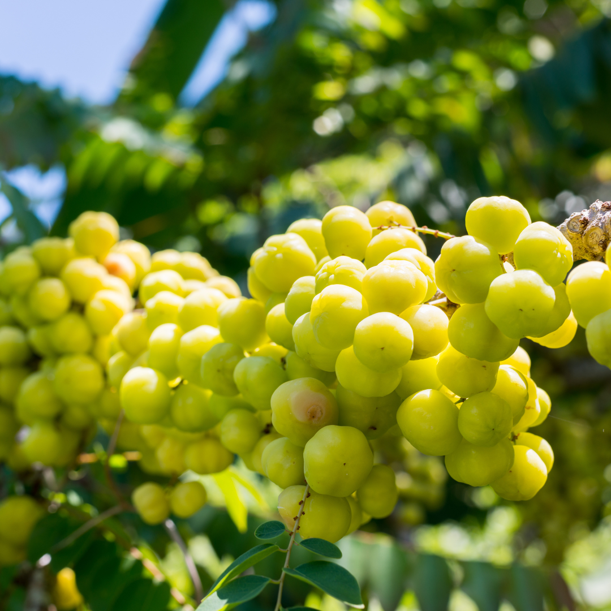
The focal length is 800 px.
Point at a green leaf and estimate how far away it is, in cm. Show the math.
Position in the image: (330, 580)
Edge pixels: (283, 569), (364, 605)
Size in pixels = sqrt((364 - 283)^2 + (605 - 569)^2) = 89 px
True size: about 2.3 cm
Depth = focal length * true size / size in pixels = 800 * 2.3 / 89 = 20.7 cm
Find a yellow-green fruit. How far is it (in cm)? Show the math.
Position in the image: (315, 513)
Edge pixels: (278, 500), (349, 525)
Size in pixels = sqrt((349 - 278)^2 + (525 - 500)^2) = 75 px
True size: about 2.0 cm
Depth = focal length * true size / size in pixels = 800 * 2.0 / 75 = 21.3 cm
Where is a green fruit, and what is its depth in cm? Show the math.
Position in the image: (337, 460)
Edge pixels: (317, 491), (357, 429)
Size in pixels = sqrt((357 - 317)^2 + (491 - 429)^2) = 74 px
True size: about 1.9 cm
Depth = focal length * true size / size in pixels = 800 * 1.9 / 74 = 20.5 cm
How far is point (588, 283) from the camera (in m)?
0.190
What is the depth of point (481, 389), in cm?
20.4
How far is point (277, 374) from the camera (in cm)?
22.9
